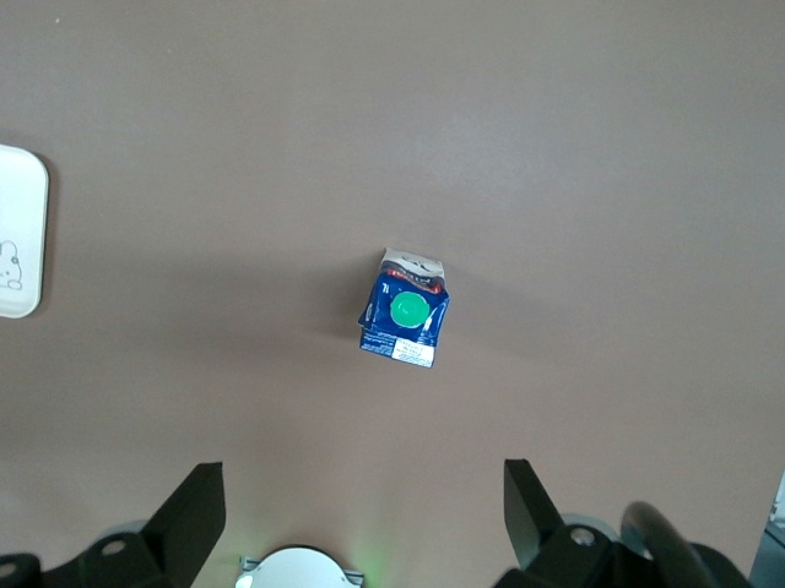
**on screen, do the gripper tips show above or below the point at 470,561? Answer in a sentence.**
The gripper tips appear above the point at 470,561 in the camera image.

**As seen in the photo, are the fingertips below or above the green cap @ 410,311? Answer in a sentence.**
The fingertips appear below the green cap @ 410,311 in the photo.

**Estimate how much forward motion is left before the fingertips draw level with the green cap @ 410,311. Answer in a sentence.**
The remaining forward travel before the fingers are even with the green cap @ 410,311 is 27.5 cm.

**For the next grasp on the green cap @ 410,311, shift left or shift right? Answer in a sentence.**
Relative to the gripper, the green cap @ 410,311 is on the right.

